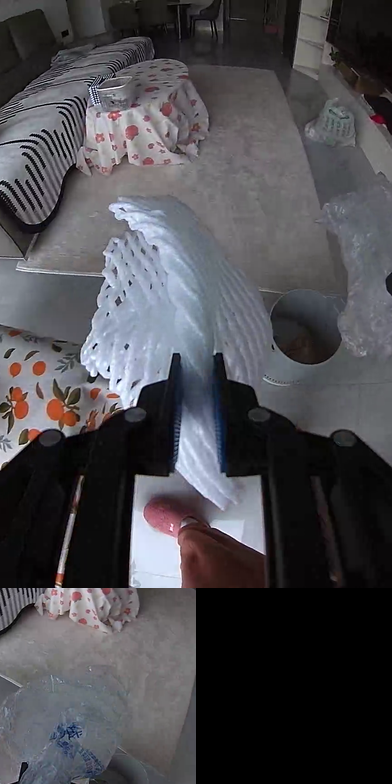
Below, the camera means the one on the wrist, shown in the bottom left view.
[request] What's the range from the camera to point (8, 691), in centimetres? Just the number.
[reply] 109.0
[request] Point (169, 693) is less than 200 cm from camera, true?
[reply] Yes.
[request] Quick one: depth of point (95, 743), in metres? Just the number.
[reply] 0.107
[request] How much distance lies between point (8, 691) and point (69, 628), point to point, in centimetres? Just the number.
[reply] 67.8
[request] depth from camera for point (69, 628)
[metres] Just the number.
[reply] 1.479
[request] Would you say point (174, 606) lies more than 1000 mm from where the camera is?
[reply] Yes.
